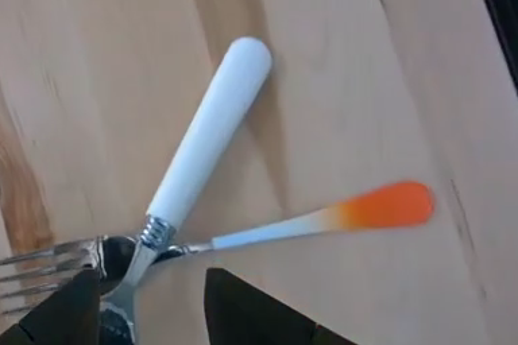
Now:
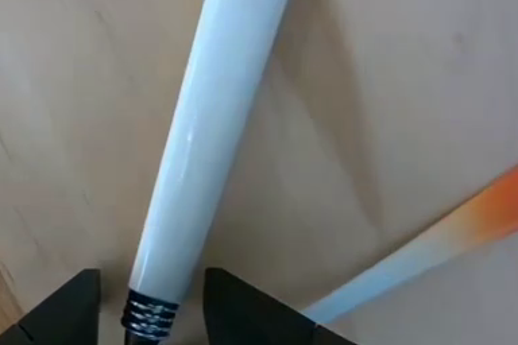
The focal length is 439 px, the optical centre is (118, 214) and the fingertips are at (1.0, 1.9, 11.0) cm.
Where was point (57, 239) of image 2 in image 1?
[83, 174]
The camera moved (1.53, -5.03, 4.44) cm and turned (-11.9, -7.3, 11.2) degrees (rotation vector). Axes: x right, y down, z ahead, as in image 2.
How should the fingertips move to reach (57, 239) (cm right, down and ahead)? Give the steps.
In image 1: (83, 174)
Lens distortion: small
With the camera's turn undone = (83, 174) rotated by (11.9, 7.3, -11.2) degrees = (122, 82)
Parallax in y = 82 - 239 = -157 px
Pixels from centre = 82 - 214 = -132 px
Depth = (focal length * move down - pixels from centre * move ahead) / parallax = (439 * (-5.03) - (-132) * 4.44) / (-157) = (-2208.17 - (-586.08)) / (-157) = -1622.09 / (-157) = 10.3 cm
Right of the camera = (x - centre x) * depth / focal length = (57 - 118) * 10.3 / 439 = -1.4 cm
Down from the camera = (y - centre y) * depth / focal length = (239 - 214) * 10.3 / 439 = 0.6 cm
From the fingertips = (right, down, depth) - fingertips = (-1.4, 0.6, 10.3) - (1.0, 1.9, 11.0) = (-2.4, -1.3, -0.7) cm
Between the fingers? maybe
